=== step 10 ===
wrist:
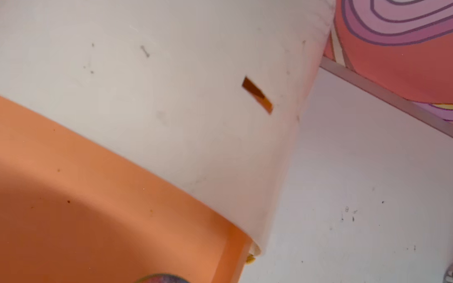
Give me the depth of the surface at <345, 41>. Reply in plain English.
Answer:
Measured from the camera, the surface at <345, 41> is 47.3 centimetres away.
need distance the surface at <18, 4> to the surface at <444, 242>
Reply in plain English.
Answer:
The Euclidean distance from the surface at <18, 4> to the surface at <444, 242> measures 56.6 centimetres.
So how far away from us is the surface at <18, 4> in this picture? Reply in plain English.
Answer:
Along the camera's viewing axis, the surface at <18, 4> is 11.5 centimetres out.
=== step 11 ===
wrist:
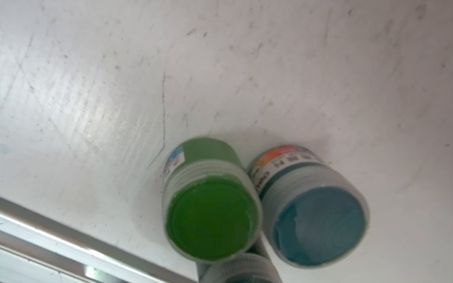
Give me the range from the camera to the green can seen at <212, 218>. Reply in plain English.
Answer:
The estimated depth of the green can seen at <212, 218> from the camera is 9.1 centimetres.
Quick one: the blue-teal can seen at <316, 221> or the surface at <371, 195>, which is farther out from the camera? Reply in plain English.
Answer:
Between the surface at <371, 195> and the blue-teal can seen at <316, 221>, the greater distance from the camera belongs to the surface at <371, 195>.
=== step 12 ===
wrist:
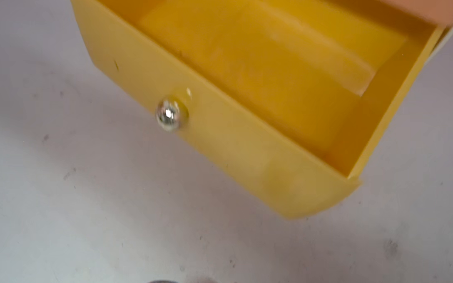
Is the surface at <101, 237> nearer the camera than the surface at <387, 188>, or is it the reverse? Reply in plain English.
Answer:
Of the two, the surface at <101, 237> and the surface at <387, 188>, the one nearest the camera is the surface at <101, 237>.
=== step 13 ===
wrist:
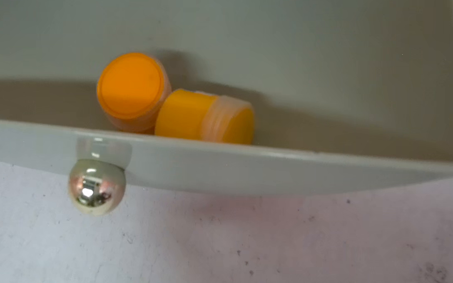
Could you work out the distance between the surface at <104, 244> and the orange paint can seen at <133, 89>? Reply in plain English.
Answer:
As the crow flies, the surface at <104, 244> to the orange paint can seen at <133, 89> is 9.2 centimetres.
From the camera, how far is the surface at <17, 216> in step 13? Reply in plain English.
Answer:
The distance between the camera and the surface at <17, 216> in step 13 comes out to 15.3 centimetres.
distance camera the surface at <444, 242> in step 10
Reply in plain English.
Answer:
The distance from the camera to the surface at <444, 242> in step 10 is 46.7 centimetres.
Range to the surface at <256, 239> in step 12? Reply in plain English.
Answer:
The surface at <256, 239> in step 12 has a depth from the camera of 31.4 centimetres.
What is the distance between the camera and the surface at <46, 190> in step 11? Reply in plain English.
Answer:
The camera is separated from the surface at <46, 190> in step 11 by 11.0 centimetres.
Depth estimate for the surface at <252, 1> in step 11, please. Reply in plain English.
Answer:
Measured from the camera, the surface at <252, 1> in step 11 is 10.7 centimetres away.
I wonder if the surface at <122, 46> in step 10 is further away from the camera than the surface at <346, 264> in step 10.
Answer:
No.
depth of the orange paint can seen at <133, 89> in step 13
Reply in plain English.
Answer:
Looking through the camera, the orange paint can seen at <133, 89> in step 13 is about 11.7 centimetres away.
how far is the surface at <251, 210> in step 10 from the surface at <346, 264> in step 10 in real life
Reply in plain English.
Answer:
The vector from the surface at <346, 264> in step 10 to the surface at <251, 210> in step 10 has a length of 32.3 centimetres.
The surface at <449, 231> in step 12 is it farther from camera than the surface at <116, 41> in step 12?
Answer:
Yes.
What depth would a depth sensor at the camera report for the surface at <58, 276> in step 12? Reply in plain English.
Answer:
The photo places the surface at <58, 276> in step 12 at a depth of 25.6 centimetres.
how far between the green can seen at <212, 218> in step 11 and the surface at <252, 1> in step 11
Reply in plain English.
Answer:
Taking depth into account, the green can seen at <212, 218> in step 11 and the surface at <252, 1> in step 11 are 7.3 centimetres apart.
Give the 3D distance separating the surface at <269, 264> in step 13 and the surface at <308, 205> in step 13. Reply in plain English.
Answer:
In the real scene, the surface at <269, 264> in step 13 and the surface at <308, 205> in step 13 are separated by 3.9 centimetres, point to point.
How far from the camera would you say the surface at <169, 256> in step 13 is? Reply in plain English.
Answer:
Along the camera's viewing axis, the surface at <169, 256> in step 13 is 15.4 centimetres out.
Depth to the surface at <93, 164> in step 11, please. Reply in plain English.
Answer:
The surface at <93, 164> in step 11 lies at roughly 11.1 centimetres from the camera.
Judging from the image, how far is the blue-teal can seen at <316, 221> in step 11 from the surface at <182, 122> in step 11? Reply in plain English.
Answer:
The blue-teal can seen at <316, 221> in step 11 and the surface at <182, 122> in step 11 are 5.9 centimetres apart.
